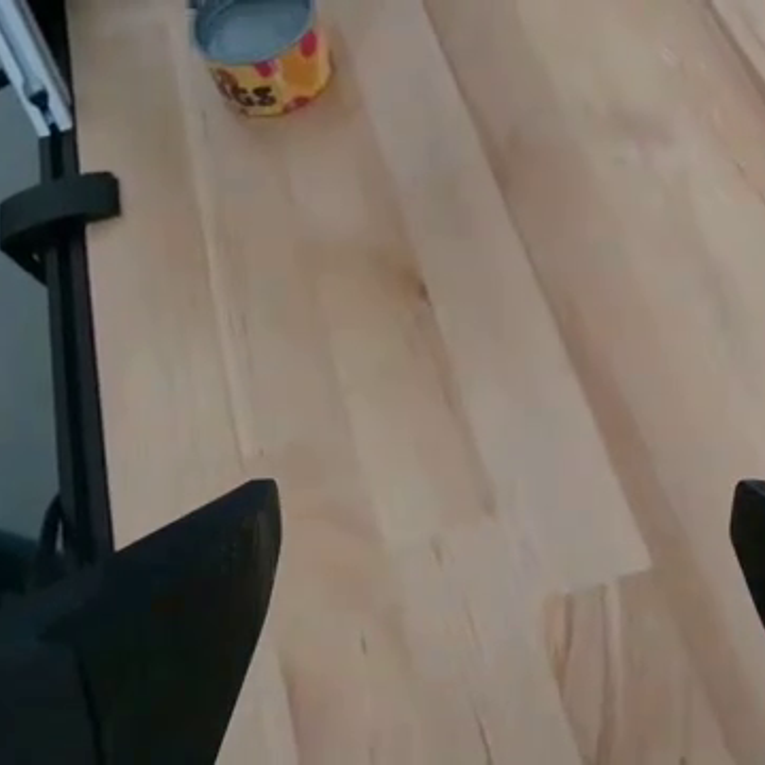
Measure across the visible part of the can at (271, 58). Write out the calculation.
True span ~ 5.9 cm
Opposite edges: (205, 58), (328, 58)
Span in the image = 328 - 205 = 123 px
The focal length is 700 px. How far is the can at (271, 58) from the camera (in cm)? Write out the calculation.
Distance from the camera = focal length * true span / span in the image = 700 * 5.9 / 123 = 33.6 cm
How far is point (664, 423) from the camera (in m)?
0.265
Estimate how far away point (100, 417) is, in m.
0.293
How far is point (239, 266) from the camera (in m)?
0.315
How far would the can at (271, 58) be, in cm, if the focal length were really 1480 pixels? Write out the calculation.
Distance from the camera = focal length * true span / span in the image = 1480 * 5.9 / 123 = 71.0 cm
